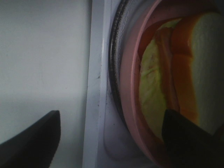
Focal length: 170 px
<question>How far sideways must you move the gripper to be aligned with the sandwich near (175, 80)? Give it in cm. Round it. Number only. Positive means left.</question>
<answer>-7</answer>
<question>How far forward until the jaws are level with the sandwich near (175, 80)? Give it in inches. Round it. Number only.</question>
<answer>3</answer>
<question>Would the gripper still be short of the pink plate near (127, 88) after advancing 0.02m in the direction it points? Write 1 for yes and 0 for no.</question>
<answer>1</answer>
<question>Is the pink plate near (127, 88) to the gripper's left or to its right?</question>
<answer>right</answer>
